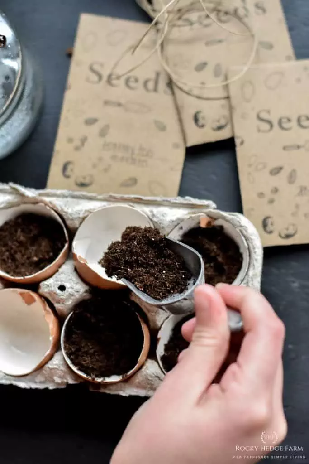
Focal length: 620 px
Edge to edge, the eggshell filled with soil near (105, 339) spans 4 cm.
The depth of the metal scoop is 27 cm.
